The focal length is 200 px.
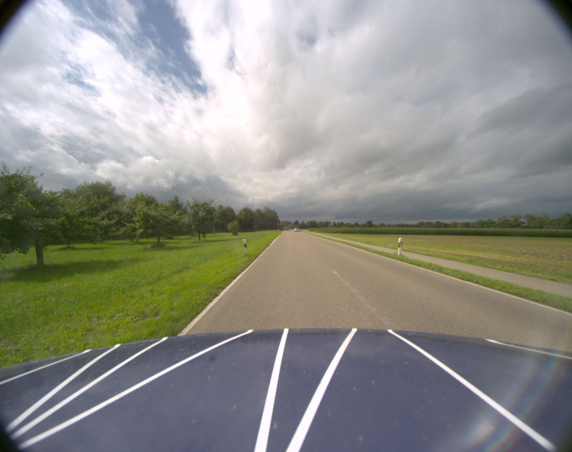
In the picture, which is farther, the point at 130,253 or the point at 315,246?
the point at 130,253

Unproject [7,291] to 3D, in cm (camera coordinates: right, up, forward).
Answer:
(-984, -230, 713)

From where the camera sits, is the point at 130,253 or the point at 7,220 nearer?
the point at 7,220

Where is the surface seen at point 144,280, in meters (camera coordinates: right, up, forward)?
(-4.79, -1.85, 6.84)

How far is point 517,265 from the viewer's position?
12.3 metres

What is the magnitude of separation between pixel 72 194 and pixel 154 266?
41893 mm

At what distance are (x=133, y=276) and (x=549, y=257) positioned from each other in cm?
3302

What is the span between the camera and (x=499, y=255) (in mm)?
19794

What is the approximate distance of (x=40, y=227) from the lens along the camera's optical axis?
29.5ft

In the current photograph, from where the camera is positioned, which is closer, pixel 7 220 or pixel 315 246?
pixel 7 220

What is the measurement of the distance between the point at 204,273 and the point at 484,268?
13.7 meters

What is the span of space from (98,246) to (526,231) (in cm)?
12732

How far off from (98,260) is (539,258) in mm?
36110

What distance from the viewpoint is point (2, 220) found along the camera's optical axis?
824 centimetres

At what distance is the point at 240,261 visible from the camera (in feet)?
32.3

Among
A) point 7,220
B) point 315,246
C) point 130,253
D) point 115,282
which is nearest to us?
point 115,282

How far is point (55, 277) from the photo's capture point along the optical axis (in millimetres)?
8755

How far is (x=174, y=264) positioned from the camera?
9763 mm

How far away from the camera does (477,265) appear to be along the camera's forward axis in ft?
37.2

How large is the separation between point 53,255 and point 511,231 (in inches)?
4878

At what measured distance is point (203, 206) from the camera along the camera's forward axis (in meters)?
30.8

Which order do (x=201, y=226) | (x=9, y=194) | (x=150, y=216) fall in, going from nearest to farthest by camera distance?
(x=9, y=194) < (x=150, y=216) < (x=201, y=226)

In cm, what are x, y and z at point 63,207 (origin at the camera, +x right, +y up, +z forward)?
(-1214, 102, 1102)
